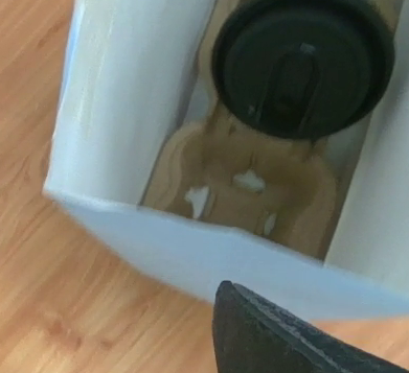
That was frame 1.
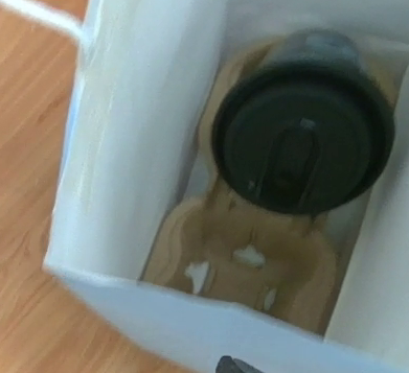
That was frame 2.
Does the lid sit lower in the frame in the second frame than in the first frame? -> Yes
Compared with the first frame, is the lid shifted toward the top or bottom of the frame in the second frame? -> Bottom
